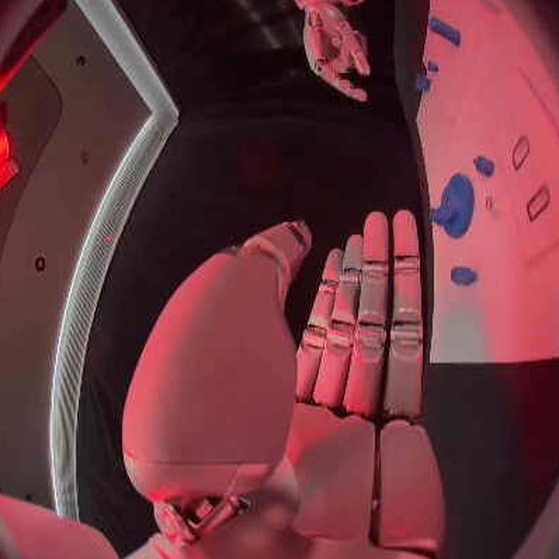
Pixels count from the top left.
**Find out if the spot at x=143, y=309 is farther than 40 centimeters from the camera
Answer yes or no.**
yes

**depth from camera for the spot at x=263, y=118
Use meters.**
Close to 0.910 meters.

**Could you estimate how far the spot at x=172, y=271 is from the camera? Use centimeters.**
It's roughly 78.5 centimeters from the lens.

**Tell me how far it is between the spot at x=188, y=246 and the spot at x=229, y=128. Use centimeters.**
roughly 60.9 centimeters

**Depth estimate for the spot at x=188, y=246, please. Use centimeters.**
79.8 centimeters from the camera.

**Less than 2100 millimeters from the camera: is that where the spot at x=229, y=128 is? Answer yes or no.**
yes

